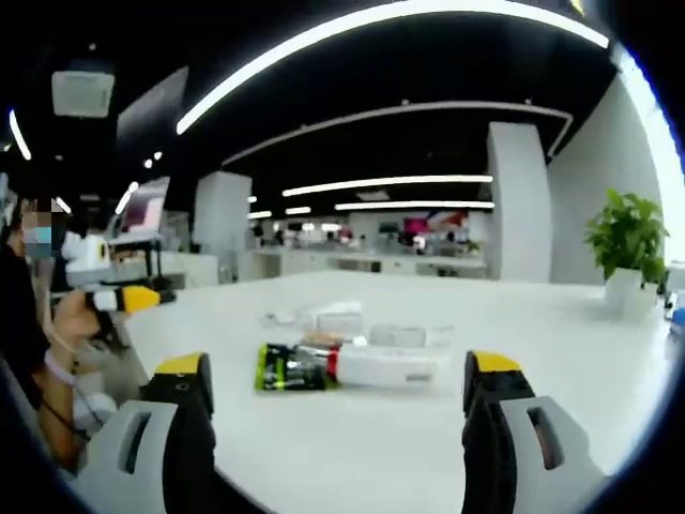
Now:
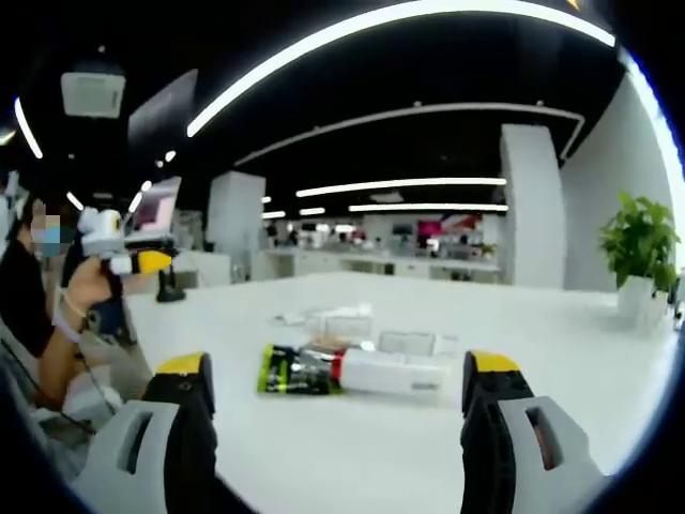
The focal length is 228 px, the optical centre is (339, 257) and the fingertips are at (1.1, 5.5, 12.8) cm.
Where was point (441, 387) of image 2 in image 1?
[434, 377]
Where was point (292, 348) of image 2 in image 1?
[286, 346]
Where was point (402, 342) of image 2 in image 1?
[393, 336]
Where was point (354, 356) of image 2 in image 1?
[349, 351]
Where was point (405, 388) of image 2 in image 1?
[400, 380]
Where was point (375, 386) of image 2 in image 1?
[370, 379]
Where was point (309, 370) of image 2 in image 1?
[305, 367]
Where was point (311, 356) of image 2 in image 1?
[307, 352]
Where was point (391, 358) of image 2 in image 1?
[384, 352]
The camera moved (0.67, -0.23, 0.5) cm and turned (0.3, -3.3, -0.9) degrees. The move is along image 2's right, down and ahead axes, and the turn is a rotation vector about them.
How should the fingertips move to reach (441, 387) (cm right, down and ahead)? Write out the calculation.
Same point in image 1: (434, 377)
Lens distortion: too large to triangulate
Depth ≈ 19.9 cm
Right of the camera ≈ 11.1 cm
Down from the camera ≈ 14.0 cm
Offset = (right, down, depth) − fingertips = (11.1, 14.0, 19.9) − (1.1, 5.5, 12.8) = (10.0, 8.5, 7.1) cm
Would closing now pinch that exact spot? no
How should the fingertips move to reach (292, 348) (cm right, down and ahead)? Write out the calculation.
Same point in image 1: (286, 346)
Lens distortion: small
Without the rotation = (286, 346) rotated by (-0.3, 3.3, 0.9) degrees = (298, 346)
Shift in x = 298 − 292 = 6 px, too small to triangulate
Depth ≈ 31.4 cm
Right of the camera ≈ -6.9 cm
Down from the camera ≈ 13.5 cm
Offset = (right, down, depth) − fingertips = (-6.9, 13.5, 31.4) − (1.1, 5.5, 12.8) = (-8.0, 8.0, 18.6) cm
Would closing now pinch that exact spot? no
